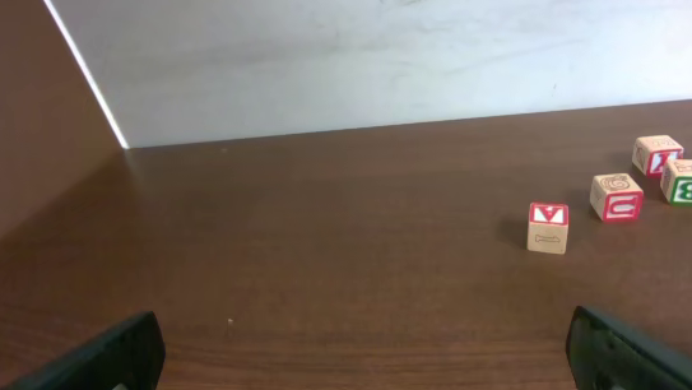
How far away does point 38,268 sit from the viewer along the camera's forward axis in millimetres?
470

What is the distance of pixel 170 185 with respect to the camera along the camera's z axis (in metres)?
0.589

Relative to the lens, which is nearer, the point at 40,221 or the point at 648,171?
the point at 648,171

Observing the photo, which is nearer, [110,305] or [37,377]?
[37,377]

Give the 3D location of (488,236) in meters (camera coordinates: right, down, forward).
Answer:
(0.132, 0.038, 0.376)

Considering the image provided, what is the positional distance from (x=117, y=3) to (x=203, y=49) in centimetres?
13.8

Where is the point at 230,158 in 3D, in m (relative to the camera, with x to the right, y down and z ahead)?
(-0.173, -0.055, 0.631)

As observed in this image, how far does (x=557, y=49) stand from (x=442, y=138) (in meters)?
0.194

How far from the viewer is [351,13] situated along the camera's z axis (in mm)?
563

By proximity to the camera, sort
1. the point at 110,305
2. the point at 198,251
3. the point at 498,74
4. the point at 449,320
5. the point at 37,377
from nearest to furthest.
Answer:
the point at 37,377, the point at 449,320, the point at 110,305, the point at 198,251, the point at 498,74

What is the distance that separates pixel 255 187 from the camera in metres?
0.540

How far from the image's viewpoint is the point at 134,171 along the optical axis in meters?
0.658

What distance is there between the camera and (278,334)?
32.5 centimetres

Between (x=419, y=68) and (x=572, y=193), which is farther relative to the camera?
(x=419, y=68)

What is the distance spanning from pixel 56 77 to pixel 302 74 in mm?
378

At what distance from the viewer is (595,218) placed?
14.53 inches

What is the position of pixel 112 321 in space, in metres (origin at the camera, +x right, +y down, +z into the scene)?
(-0.203, 0.111, 0.372)

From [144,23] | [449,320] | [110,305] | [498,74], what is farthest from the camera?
[144,23]

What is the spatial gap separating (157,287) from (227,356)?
12.8cm

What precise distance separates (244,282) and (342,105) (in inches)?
13.64

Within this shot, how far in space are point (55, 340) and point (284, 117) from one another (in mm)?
422

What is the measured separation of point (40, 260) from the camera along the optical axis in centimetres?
48.3

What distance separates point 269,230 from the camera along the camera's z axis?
0.450 metres
